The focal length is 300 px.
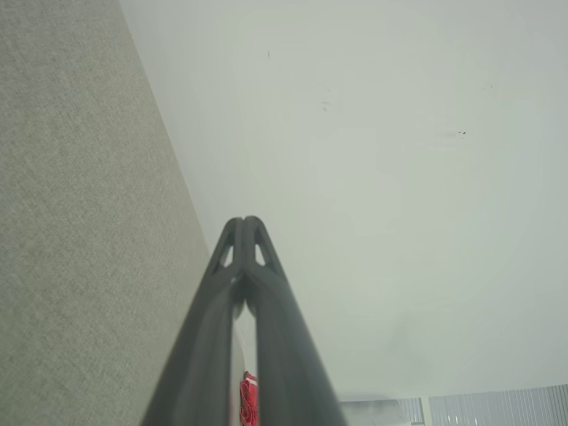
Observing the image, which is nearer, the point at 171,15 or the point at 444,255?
the point at 171,15

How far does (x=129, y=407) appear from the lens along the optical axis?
0.220 meters

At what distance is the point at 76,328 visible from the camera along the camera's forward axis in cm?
17.7

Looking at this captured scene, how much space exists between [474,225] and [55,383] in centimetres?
83.8

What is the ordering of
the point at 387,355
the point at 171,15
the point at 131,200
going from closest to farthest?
the point at 131,200
the point at 171,15
the point at 387,355

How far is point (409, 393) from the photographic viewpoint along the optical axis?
1211mm

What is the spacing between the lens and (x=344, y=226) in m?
0.740

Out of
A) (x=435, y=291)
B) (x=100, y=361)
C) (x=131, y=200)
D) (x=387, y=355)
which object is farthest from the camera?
(x=387, y=355)

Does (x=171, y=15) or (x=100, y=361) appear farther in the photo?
(x=171, y=15)

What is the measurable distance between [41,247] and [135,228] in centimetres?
9.6

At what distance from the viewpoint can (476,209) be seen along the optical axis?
0.727 metres

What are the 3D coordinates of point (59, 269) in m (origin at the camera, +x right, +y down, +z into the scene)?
(-0.133, 0.034, 0.168)

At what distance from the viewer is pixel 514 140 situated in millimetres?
632

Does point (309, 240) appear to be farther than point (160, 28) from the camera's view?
Yes

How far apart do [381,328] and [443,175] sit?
1.762 ft

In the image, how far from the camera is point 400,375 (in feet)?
3.731

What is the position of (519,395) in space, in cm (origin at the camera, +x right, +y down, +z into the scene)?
(88.2, 68.4, 117.4)

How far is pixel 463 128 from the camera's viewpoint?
0.614 metres

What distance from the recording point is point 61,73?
18.1 centimetres

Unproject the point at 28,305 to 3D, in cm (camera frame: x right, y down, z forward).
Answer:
(-13.4, 4.9, 14.6)

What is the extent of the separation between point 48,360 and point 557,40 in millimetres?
803

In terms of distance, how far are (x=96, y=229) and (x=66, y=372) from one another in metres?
0.091

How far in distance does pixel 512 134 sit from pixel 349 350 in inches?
30.83
